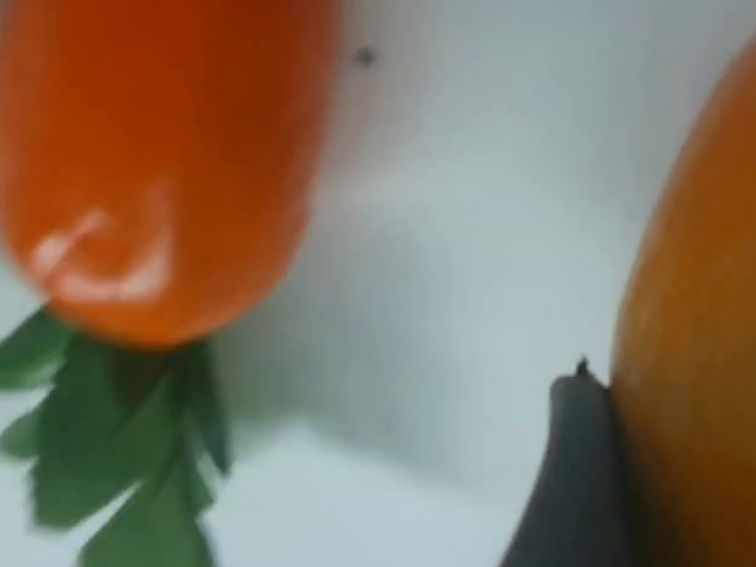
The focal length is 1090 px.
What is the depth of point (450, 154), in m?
0.167
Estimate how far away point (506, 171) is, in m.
0.164
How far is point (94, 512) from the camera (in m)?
0.153
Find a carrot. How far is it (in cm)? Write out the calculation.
Position in the image: (164, 61)
Edges: (12, 9), (335, 57)
Size in the image = sqrt((335 - 12)^2 + (57 - 9)^2) = 327 px
Actual size: about 4.1 cm
Depth = focal length * actual size / size in the image = 1090 * 4.1 / 327 = 13.7 cm
